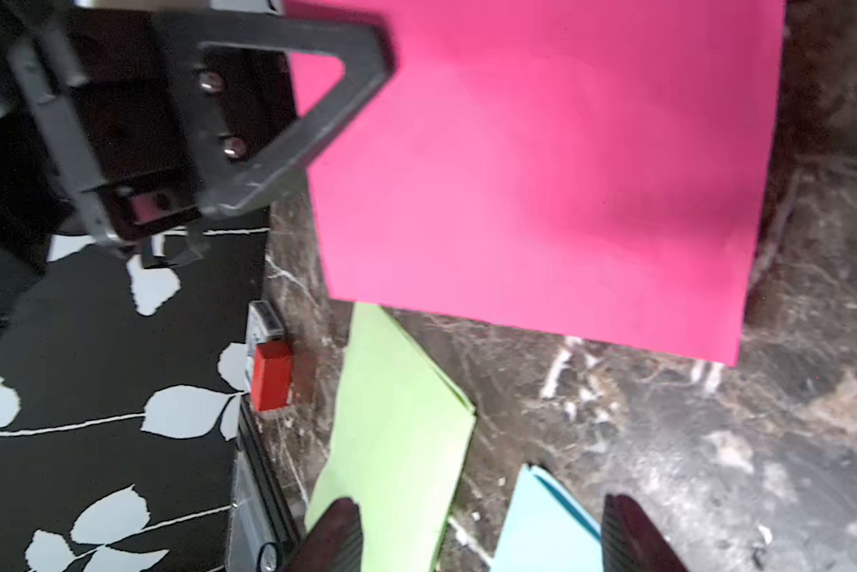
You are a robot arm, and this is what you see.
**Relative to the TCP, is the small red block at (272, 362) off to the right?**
no

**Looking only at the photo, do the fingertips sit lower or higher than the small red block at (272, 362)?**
lower

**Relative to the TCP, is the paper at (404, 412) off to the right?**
no

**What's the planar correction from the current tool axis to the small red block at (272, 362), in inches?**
left by 7.8 inches, down by 8.4 inches

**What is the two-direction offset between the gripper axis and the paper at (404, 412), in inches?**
left by 1.8 inches, down by 5.3 inches

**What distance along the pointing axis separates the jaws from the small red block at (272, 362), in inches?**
11.8 inches

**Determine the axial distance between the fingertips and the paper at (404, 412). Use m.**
0.161 metres

